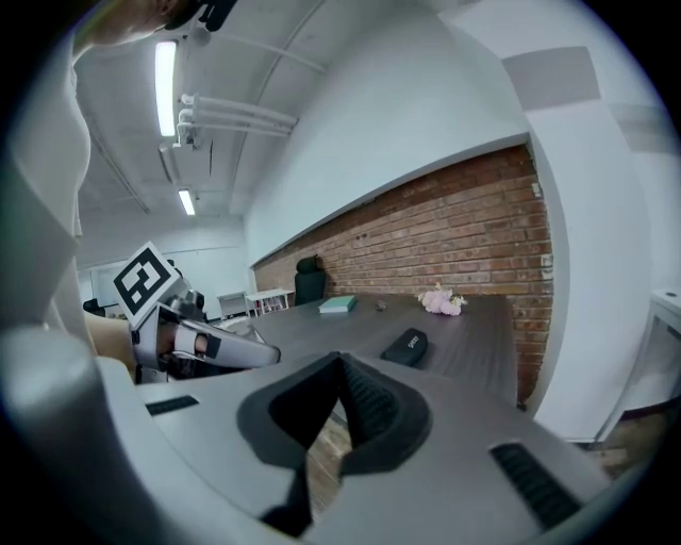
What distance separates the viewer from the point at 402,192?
882 mm

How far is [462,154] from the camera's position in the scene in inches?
20.59

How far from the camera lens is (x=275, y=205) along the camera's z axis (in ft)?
6.808

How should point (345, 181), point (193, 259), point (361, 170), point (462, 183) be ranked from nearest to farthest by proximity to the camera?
point (462, 183) → point (361, 170) → point (345, 181) → point (193, 259)

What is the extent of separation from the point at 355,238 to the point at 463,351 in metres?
1.038

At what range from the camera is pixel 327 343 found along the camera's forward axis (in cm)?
49.9

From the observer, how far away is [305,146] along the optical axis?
135.2 centimetres

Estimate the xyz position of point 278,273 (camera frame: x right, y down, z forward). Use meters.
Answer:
(-1.113, 0.009, 2.646)

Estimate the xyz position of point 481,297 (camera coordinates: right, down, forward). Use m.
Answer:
(0.645, 0.116, 0.607)

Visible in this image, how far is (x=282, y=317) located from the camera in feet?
2.863

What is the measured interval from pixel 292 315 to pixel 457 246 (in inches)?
38.23

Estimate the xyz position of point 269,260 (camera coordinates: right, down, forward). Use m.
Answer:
(-1.424, -0.238, 2.956)

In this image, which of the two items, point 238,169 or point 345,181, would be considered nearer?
point 345,181

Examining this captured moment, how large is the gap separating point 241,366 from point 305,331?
543mm

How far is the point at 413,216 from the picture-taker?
863mm

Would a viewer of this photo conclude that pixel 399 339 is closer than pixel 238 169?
Yes

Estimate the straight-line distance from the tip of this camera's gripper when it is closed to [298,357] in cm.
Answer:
39.7

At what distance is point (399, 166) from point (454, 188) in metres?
0.310

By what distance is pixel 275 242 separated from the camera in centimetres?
219.9

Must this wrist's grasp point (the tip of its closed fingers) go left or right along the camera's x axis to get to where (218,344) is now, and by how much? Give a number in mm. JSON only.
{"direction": "left", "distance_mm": 99}

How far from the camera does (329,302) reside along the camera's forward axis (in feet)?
3.149

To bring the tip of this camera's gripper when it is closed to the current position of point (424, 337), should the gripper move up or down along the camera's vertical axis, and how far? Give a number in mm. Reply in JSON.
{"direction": "down", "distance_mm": 102}

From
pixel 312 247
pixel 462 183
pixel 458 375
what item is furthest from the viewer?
pixel 312 247

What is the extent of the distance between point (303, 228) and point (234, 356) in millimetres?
1548

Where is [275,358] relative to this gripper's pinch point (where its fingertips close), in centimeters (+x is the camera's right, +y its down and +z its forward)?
(-5.8, 2.9, 2.9)

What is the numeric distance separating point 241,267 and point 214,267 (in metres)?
0.732
